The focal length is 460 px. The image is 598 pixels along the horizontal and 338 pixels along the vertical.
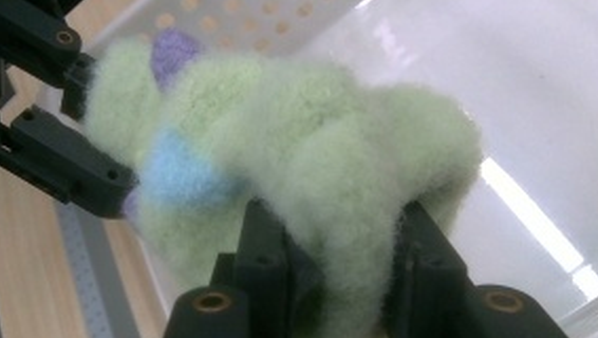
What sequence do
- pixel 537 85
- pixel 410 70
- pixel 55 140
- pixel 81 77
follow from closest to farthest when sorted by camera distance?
pixel 55 140
pixel 81 77
pixel 537 85
pixel 410 70

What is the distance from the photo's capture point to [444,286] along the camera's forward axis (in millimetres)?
71

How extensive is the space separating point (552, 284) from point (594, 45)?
109 millimetres

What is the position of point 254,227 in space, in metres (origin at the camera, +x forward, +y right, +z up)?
(0.083, -0.008, -0.011)

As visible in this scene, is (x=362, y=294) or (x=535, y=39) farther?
(x=535, y=39)

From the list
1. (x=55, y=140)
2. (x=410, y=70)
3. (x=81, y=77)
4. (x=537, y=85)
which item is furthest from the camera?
(x=410, y=70)

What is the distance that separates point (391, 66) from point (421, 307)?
19.2 cm

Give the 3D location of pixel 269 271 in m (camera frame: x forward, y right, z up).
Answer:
(0.070, -0.005, -0.016)

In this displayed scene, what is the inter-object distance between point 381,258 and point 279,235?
0.70 inches

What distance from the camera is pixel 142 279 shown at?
25.5cm

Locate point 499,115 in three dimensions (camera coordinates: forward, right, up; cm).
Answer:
(21.4, 9.2, 2.4)

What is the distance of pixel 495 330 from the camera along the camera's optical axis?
0.061 metres

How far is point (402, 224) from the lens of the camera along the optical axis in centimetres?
8.5

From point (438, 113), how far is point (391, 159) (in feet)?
0.050

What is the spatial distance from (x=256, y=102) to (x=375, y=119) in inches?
0.91

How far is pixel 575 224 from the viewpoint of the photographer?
18.4cm

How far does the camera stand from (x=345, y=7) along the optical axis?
0.879ft

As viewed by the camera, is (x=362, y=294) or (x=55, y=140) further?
(x=55, y=140)

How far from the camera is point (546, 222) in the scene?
188 mm

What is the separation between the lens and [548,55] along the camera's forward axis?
0.216 metres

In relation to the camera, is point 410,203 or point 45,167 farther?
point 45,167

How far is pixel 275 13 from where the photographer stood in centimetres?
25.0
